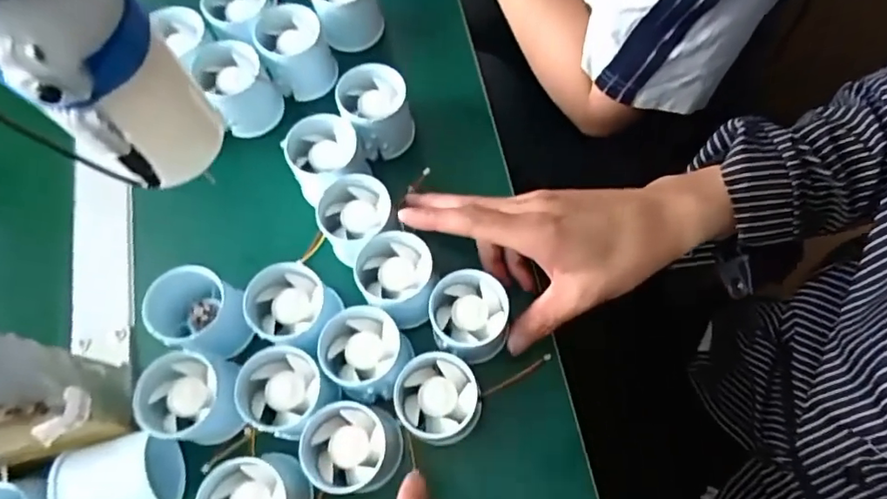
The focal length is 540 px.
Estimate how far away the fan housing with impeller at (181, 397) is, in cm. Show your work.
Endpoints: (134, 418), (242, 418)
Actual span ≈ 7.0 cm
Span in pixels = 242 − 134 = 108 px
Depth = focal length × actual span ÷ span in pixels = 540 × 7.0 ÷ 108 = 35.0 cm
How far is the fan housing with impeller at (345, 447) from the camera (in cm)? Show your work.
Endpoints: (298, 448), (404, 447)
Actual span ≈ 6.8 cm
Span in pixels = √((404 − 298)² + (448 − 447)²) = 106 px
Depth = focal length × actual span ÷ span in pixels = 540 × 6.8 ÷ 106 = 34.6 cm
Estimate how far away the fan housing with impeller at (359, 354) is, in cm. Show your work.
Endpoints: (321, 331), (391, 398)
Actual span ≈ 6.5 cm
Span in pixels = √((391 − 321)² + (398 − 331)²) = 97 px
Depth = focal length × actual span ÷ span in pixels = 540 × 6.5 ÷ 97 = 36.2 cm
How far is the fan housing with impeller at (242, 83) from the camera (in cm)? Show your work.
Endpoints: (208, 43), (267, 133)
Actual span ≈ 8.7 cm
Span in pixels = √((267 − 208)² + (133 − 43)²) = 108 px
Depth = focal length × actual span ÷ span in pixels = 540 × 8.7 ÷ 108 = 43.5 cm
